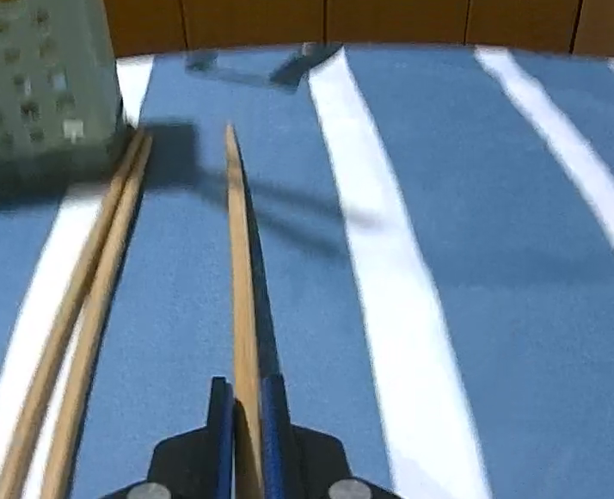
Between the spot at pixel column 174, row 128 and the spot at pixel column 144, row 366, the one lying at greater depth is the spot at pixel column 174, row 128.
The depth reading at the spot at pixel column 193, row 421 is 0.16 meters.
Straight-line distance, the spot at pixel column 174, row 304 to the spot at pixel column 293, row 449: 0.11 meters.
